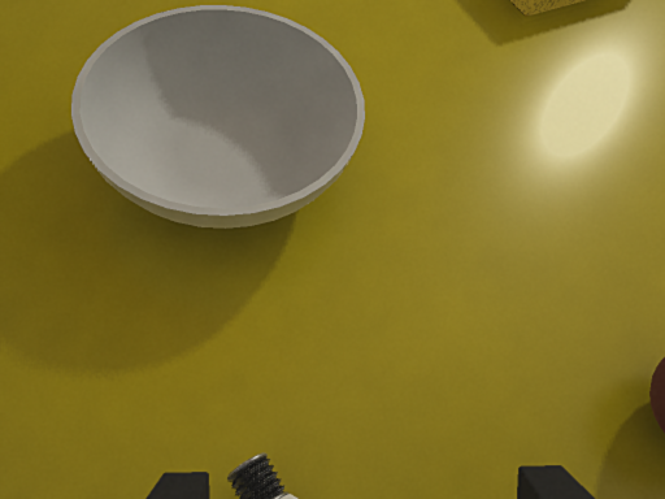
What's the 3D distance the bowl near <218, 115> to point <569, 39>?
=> 20.3cm
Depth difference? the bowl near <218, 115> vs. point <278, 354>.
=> 5.1cm
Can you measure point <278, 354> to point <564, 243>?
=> 13.3cm
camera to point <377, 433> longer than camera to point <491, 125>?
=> no
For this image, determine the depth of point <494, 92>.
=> 29.7cm
